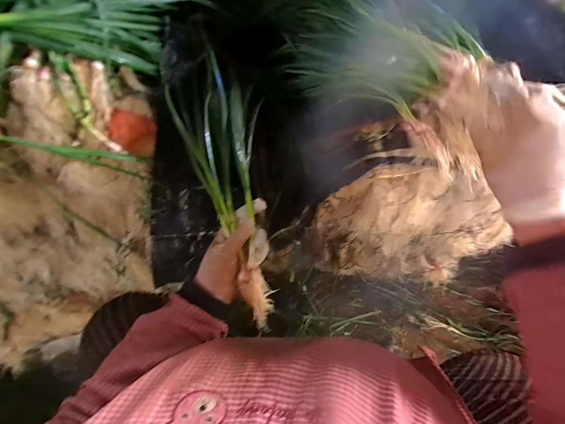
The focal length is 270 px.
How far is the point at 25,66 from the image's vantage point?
362 millimetres

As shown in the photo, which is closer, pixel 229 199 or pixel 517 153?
pixel 517 153

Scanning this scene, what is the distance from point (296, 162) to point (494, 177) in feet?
1.141

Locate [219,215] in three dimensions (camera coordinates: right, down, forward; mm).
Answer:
(-93, 6, 395)

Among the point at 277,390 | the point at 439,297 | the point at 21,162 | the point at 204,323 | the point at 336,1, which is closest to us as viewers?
the point at 277,390

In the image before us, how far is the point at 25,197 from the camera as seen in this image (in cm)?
42.5

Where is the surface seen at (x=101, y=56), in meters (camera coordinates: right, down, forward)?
(-0.275, -0.235, 0.405)

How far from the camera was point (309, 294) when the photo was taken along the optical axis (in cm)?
83.8

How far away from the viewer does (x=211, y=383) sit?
0.843 feet

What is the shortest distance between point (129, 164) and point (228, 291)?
0.910 ft

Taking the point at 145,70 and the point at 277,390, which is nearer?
the point at 277,390

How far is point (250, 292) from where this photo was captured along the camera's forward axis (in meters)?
0.371

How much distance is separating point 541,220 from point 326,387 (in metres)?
0.264

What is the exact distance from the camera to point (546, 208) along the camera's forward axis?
0.857 feet

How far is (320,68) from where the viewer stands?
53.2 centimetres

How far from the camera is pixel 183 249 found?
495mm

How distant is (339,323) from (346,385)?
22.67 inches

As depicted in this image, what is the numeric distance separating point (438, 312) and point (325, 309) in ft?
1.159

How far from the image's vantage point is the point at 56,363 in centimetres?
70.0

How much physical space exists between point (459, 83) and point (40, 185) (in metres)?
0.622

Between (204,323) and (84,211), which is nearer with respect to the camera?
(204,323)

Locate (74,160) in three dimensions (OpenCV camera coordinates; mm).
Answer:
(-306, -76, 395)

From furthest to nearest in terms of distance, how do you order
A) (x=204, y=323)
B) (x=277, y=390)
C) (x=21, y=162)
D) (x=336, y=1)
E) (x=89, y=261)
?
(x=89, y=261) → (x=336, y=1) → (x=21, y=162) → (x=204, y=323) → (x=277, y=390)
